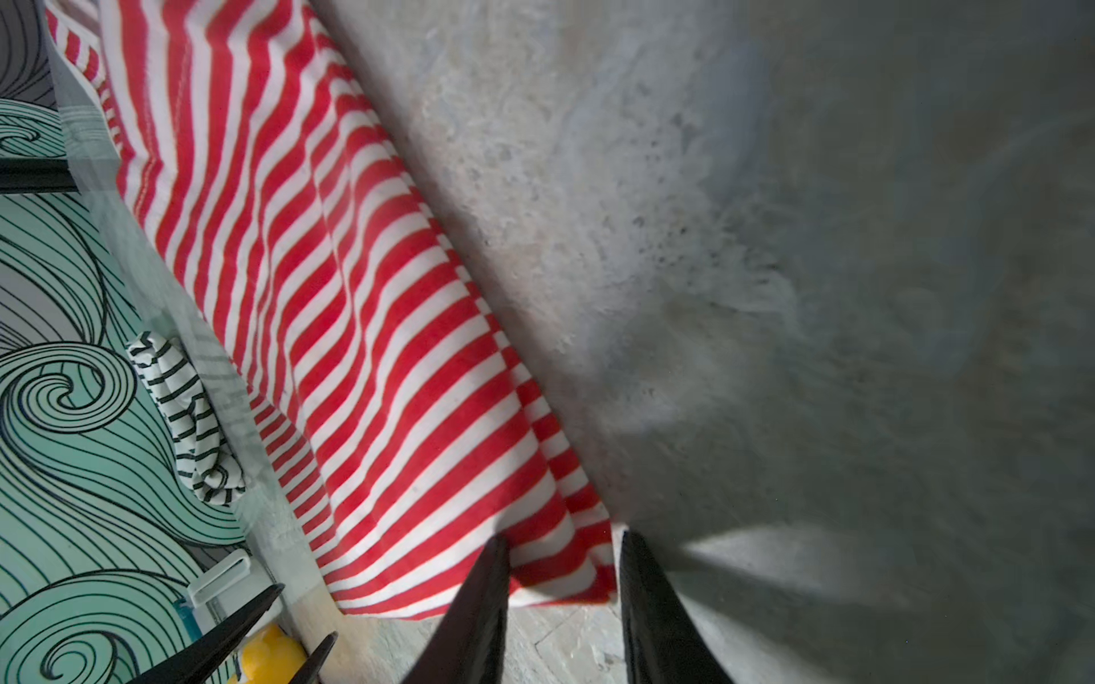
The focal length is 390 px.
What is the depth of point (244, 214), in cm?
14.0
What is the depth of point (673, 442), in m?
0.080
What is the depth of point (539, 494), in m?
0.090
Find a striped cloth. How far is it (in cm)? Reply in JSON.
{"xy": [207, 466], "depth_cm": 37.4}
